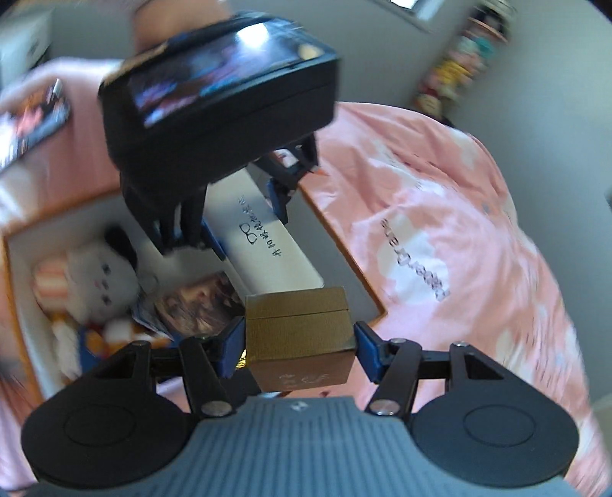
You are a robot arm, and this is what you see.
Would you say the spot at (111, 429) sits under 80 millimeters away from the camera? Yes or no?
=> yes
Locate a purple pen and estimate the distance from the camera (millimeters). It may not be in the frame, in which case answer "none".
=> none
